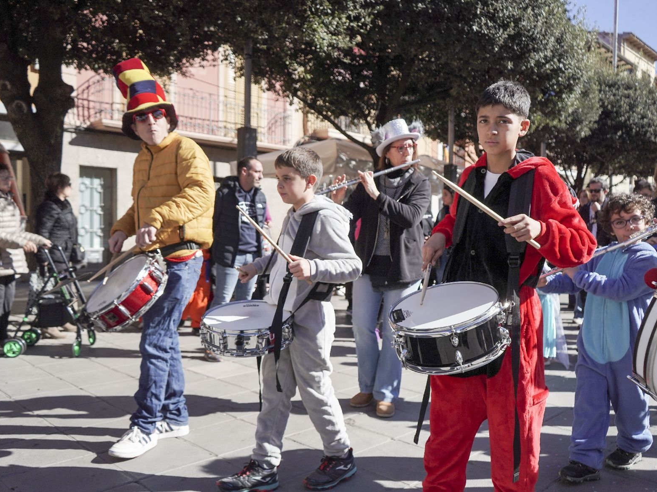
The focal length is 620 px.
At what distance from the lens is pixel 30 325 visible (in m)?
6.16

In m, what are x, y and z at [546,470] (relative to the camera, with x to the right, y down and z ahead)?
(1.17, 1.21, 3.33)

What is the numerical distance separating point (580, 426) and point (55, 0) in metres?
8.24

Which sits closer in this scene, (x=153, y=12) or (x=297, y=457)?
(x=297, y=457)

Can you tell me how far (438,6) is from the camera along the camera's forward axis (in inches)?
410

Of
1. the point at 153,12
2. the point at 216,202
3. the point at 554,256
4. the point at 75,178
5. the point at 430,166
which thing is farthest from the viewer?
the point at 75,178

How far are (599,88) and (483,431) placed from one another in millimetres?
20687

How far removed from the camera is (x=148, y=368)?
3.50 meters

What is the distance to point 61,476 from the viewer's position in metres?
3.25

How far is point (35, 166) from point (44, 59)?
154cm

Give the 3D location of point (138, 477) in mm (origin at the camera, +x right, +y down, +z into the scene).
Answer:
(-978, 1193, 3216)

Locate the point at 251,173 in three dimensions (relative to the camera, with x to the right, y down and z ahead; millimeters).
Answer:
(-749, -704, 6066)

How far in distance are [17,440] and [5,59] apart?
6609 mm

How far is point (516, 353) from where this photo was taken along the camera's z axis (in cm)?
217

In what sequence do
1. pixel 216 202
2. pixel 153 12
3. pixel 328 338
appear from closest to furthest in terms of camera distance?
pixel 328 338 → pixel 216 202 → pixel 153 12

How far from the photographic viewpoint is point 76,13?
8394 mm

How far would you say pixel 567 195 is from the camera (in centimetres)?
226

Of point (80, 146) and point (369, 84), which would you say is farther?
point (80, 146)

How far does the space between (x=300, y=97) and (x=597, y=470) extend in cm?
1149

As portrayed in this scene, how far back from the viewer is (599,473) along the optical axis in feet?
10.7

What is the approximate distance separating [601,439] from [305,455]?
5.19 feet

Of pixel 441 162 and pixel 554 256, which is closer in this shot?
pixel 554 256

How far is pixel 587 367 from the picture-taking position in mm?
3306
